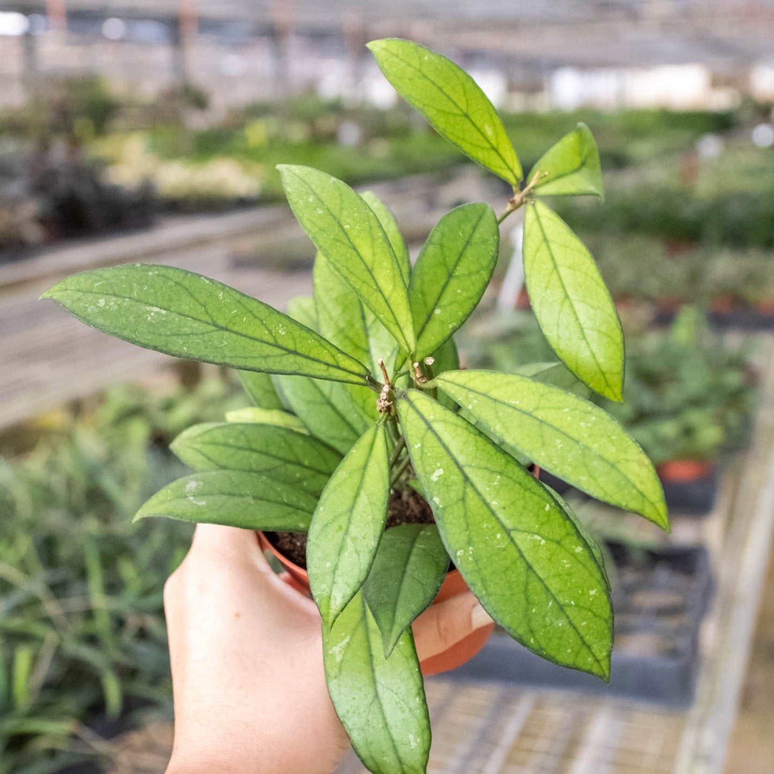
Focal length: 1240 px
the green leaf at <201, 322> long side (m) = 0.096
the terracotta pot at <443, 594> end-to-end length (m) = 0.093
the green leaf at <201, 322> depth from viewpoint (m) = 0.370
